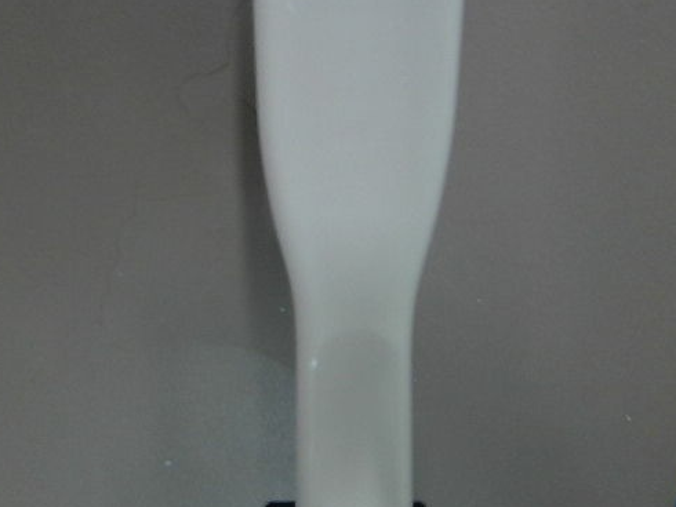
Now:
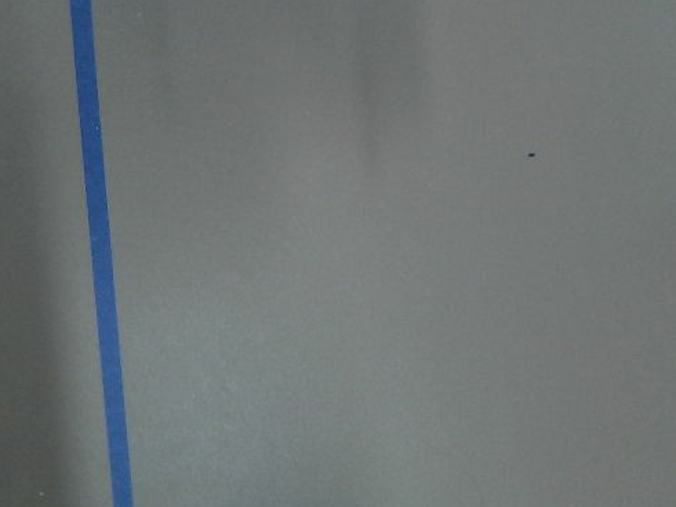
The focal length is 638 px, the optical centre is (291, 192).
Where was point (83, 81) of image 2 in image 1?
out of view
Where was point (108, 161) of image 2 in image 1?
out of view
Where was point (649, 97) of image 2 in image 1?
out of view
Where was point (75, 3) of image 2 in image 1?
out of view
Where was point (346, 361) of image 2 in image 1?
out of view
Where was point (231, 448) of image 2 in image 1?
out of view
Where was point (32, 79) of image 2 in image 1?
out of view
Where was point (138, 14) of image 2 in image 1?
out of view
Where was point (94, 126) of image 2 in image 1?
out of view
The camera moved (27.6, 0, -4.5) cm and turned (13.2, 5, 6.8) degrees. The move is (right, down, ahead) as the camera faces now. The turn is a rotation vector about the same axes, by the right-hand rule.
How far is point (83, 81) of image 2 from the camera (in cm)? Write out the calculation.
Match in image 1: out of view, so can't triangulate
Depth by eye ≈ 31.2 cm
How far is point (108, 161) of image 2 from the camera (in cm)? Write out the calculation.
Match in image 1: out of view, so can't triangulate
Depth by eye ≈ 31.7 cm
